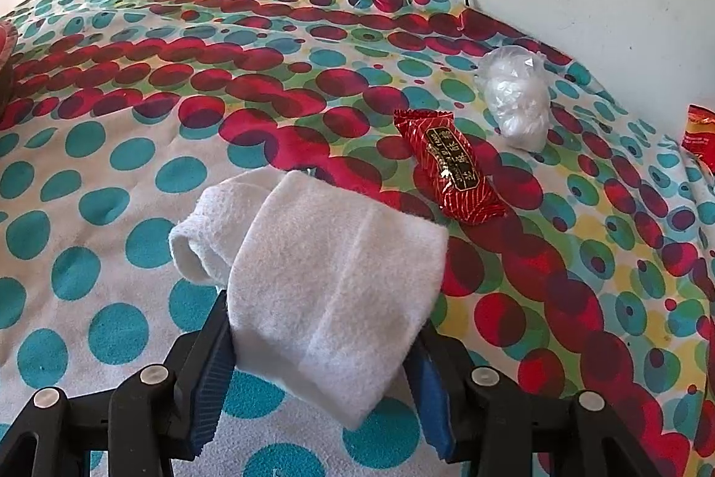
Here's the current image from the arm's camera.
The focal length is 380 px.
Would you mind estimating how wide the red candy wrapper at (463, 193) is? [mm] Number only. 24
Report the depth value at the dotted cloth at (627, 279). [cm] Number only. 14.5
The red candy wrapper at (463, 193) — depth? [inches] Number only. 6.1
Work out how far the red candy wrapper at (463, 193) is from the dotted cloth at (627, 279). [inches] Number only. 4.2
